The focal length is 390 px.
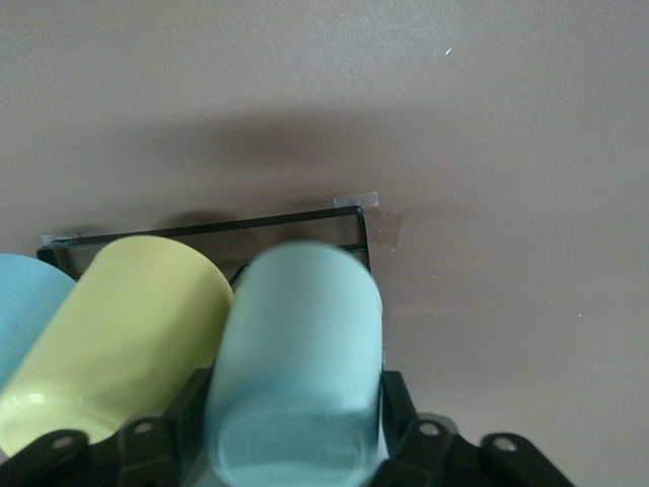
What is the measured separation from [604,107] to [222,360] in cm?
26.4

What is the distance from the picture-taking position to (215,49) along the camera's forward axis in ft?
0.748

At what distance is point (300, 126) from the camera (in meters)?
0.245

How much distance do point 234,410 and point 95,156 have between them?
0.209 metres

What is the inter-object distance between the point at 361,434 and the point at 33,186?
0.876 ft

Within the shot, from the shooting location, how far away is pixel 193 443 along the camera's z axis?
0.131 meters

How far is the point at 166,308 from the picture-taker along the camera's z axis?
16.0cm

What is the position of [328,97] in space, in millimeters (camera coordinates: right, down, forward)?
(1, -89, 238)

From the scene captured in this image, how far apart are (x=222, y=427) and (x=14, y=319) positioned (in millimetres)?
116

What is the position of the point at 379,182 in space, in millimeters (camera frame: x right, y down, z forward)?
(35, -41, 259)

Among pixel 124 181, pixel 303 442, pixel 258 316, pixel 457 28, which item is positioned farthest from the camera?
pixel 124 181

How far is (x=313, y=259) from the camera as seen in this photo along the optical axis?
0.172 metres

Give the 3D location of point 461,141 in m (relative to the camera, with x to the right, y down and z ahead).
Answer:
(0.086, -0.066, 0.248)

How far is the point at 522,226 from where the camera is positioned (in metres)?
0.271

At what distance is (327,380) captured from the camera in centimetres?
12.5

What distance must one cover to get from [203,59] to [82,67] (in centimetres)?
7.3

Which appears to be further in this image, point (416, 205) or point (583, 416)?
point (583, 416)

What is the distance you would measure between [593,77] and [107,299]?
28.7 centimetres

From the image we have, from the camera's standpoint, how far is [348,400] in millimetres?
124

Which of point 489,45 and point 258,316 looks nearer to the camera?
point 258,316

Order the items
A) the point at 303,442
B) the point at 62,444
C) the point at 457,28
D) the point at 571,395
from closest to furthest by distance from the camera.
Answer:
the point at 62,444
the point at 303,442
the point at 457,28
the point at 571,395

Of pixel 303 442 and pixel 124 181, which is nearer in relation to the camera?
pixel 303 442

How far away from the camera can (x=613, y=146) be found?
249 millimetres
